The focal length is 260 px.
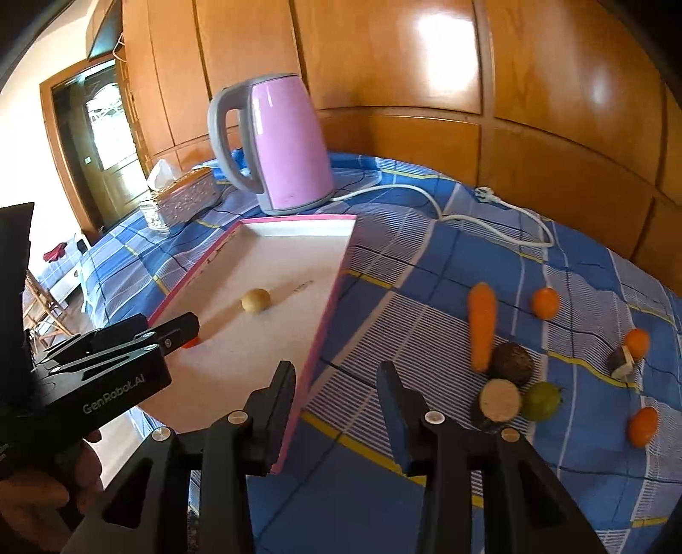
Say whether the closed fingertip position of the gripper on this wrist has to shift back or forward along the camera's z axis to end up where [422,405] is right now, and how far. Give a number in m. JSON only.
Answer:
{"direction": "back", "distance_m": 0.046}

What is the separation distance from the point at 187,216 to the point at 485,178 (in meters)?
0.612

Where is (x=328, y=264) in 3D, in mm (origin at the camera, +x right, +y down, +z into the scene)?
(-7, -38, 301)

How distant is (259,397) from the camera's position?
8.7cm

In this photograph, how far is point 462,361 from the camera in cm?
19.8

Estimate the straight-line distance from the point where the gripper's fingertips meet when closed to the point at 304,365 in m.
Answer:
0.070

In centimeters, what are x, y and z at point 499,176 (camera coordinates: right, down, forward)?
(30.3, -22.2, 37.7)

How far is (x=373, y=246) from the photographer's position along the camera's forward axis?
0.324 meters

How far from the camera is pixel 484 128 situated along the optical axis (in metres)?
0.336

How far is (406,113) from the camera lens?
398mm

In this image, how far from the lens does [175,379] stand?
207 mm

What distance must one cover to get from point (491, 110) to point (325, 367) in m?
0.478

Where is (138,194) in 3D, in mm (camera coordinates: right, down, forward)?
(-2907, -1524, 2843)

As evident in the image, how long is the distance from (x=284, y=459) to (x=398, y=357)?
11.9 cm

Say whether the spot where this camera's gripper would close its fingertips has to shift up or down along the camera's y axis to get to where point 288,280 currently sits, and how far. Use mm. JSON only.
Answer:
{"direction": "up", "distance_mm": 56}

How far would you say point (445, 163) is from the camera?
16.62 inches

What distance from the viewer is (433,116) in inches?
14.77

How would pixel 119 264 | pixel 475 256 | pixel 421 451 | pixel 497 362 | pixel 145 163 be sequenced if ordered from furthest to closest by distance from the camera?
pixel 145 163
pixel 119 264
pixel 475 256
pixel 497 362
pixel 421 451

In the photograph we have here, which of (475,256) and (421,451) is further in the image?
(475,256)

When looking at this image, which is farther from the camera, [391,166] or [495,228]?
[391,166]

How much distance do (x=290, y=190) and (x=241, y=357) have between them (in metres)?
0.283

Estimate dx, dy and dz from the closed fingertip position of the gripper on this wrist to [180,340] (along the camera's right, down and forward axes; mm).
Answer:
(-94, -10, 8)

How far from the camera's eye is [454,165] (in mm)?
416

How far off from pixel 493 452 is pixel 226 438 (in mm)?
81

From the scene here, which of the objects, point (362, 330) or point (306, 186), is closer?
point (362, 330)

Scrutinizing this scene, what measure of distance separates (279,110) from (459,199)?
1.054 feet

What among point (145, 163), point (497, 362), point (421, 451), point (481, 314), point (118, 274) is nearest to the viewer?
point (421, 451)
